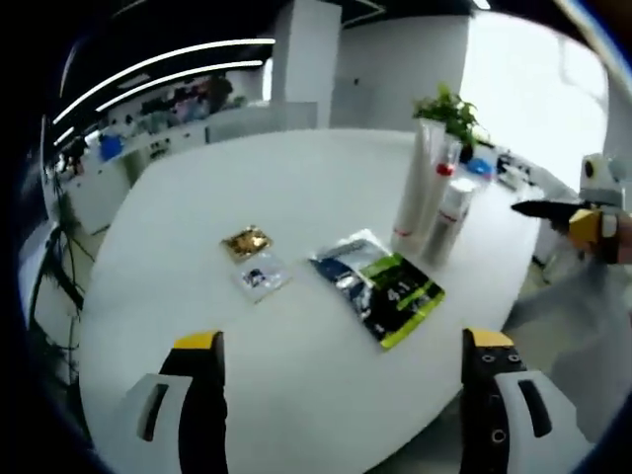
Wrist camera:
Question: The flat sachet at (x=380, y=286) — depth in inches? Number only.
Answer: 9.5

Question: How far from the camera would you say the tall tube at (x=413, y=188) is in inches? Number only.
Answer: 9.3

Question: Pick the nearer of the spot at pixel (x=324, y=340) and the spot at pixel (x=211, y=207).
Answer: spot at pixel (x=324, y=340)

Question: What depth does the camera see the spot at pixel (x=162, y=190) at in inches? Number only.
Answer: 16.5

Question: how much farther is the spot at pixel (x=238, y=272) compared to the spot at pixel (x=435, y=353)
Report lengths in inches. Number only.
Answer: 2.6

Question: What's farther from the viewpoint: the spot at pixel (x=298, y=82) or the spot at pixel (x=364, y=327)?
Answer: spot at pixel (x=298, y=82)

